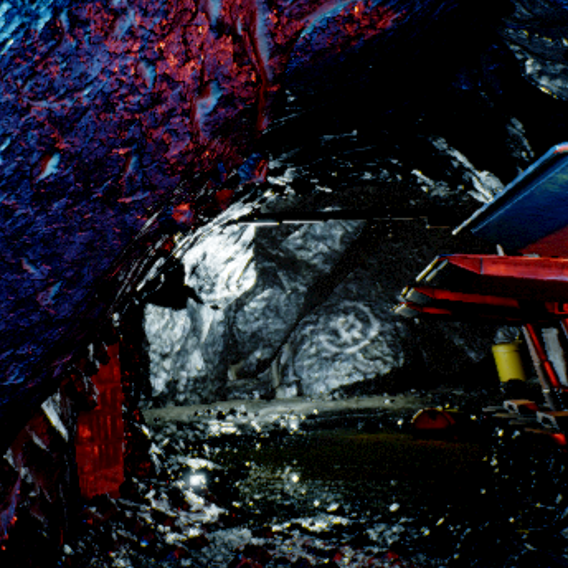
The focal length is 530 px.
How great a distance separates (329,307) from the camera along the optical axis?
18.0 metres

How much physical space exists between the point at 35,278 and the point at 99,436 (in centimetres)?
406

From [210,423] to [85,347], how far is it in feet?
30.2

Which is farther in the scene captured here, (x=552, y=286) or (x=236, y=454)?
(x=236, y=454)

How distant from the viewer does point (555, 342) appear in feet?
42.4

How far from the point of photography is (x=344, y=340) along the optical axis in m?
17.3

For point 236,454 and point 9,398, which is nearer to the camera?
point 9,398

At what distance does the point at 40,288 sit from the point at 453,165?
16.2ft

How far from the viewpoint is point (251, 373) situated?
17635 mm

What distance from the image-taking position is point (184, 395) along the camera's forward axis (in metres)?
14.9

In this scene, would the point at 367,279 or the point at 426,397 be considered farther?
the point at 367,279

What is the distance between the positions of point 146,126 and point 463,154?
394cm

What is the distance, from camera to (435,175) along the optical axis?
247 inches

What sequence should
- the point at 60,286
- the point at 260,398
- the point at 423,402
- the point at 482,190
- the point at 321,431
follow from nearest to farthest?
the point at 60,286 → the point at 482,190 → the point at 321,431 → the point at 423,402 → the point at 260,398

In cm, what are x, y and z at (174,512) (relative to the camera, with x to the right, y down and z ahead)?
(-118, 233, 563)

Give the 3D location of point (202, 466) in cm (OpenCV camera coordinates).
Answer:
(-121, 252, 765)

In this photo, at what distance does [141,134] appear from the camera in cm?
215

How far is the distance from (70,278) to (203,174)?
84 centimetres

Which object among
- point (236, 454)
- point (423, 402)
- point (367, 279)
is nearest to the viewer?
point (236, 454)

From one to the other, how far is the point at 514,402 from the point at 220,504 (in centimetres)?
618

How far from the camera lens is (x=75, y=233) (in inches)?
89.5

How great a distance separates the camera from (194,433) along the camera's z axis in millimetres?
11284

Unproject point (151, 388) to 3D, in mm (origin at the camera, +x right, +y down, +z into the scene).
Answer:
(-3567, 2714, 13859)
